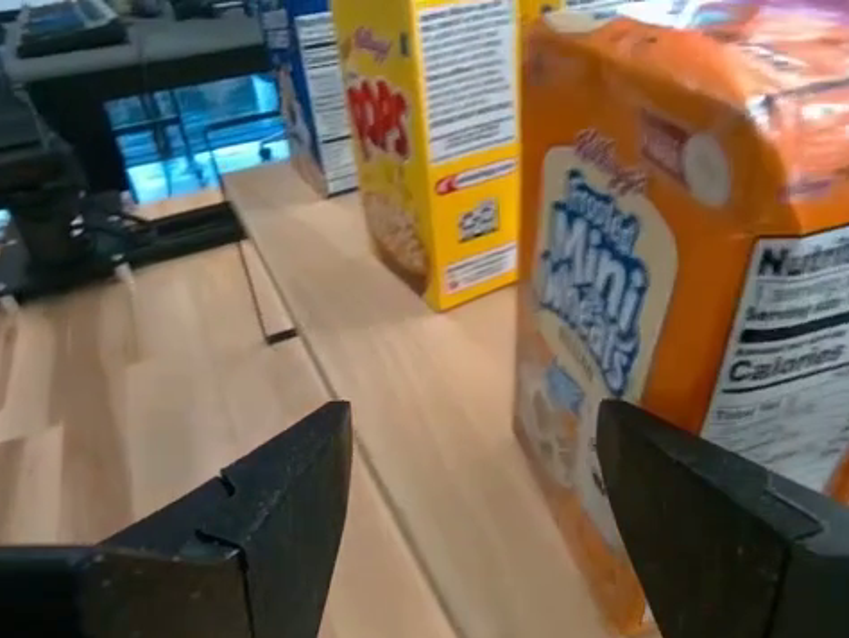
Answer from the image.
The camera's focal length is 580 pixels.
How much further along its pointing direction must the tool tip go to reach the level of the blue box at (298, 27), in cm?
23.6 cm

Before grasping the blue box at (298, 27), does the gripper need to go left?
yes

